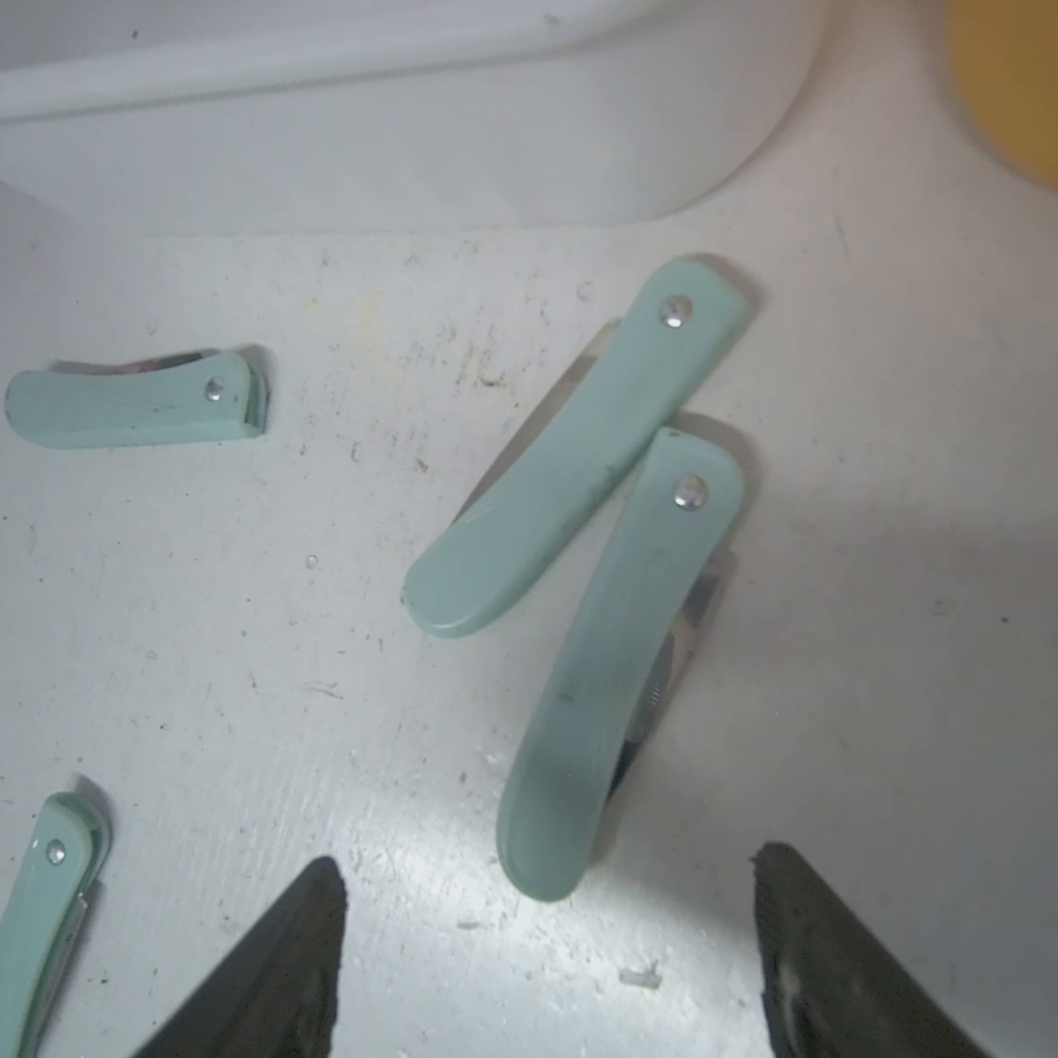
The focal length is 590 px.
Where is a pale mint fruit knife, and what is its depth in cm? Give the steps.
Location: (614, 398)
Opposite edges: (425, 631), (718, 273)
Apparent size = sqrt((718 - 425)^2 + (631 - 273)^2) = 463 px
Actual size: about 9.9 cm
Depth = focal length * actual size / apparent size = 590 * 9.9 / 463 = 12.6 cm
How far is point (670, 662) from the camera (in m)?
0.124
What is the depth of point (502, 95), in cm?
10.1
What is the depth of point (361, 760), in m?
0.148
